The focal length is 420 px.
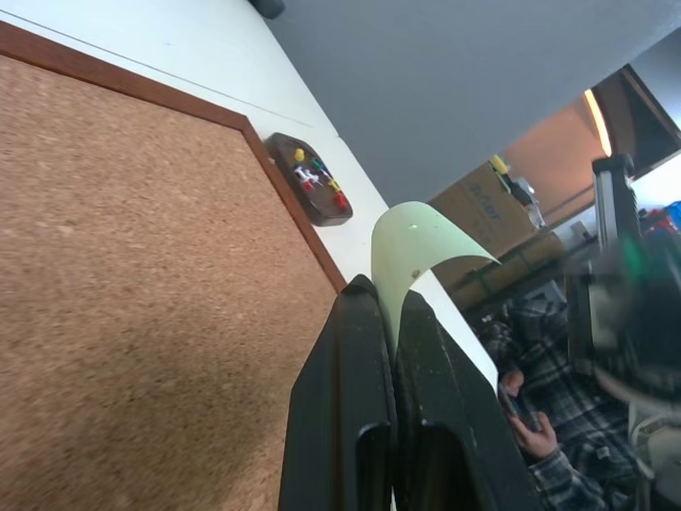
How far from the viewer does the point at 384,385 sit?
6.2 centimetres

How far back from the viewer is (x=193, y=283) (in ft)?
0.573

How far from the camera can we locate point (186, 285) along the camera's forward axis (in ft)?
0.561

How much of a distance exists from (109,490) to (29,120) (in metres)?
0.134

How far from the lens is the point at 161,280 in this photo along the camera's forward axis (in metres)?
0.161

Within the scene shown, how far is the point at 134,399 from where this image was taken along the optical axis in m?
0.126

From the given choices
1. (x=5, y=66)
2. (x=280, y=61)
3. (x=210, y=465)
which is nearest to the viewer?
(x=210, y=465)

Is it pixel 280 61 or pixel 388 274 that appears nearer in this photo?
pixel 388 274

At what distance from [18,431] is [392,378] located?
9.3 cm

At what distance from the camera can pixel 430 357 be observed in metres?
0.068

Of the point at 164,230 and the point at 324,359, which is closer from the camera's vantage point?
the point at 324,359

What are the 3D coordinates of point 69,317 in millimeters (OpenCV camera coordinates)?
(-81, 16, 124)

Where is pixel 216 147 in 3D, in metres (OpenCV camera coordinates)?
(-0.077, -0.074, 0.260)

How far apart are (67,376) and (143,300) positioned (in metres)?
0.039

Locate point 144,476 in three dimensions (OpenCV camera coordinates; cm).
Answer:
(-5.5, 6.0, 11.6)

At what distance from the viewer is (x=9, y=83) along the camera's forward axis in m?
0.155

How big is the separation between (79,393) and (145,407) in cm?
2.0

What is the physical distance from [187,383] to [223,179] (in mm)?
137

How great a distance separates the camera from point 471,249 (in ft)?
0.271

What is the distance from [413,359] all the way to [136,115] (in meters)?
0.204

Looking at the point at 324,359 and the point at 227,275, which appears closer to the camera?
the point at 324,359

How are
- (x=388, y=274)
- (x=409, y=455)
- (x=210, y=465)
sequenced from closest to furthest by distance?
(x=409, y=455) → (x=388, y=274) → (x=210, y=465)

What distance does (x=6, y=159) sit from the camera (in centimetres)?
13.6
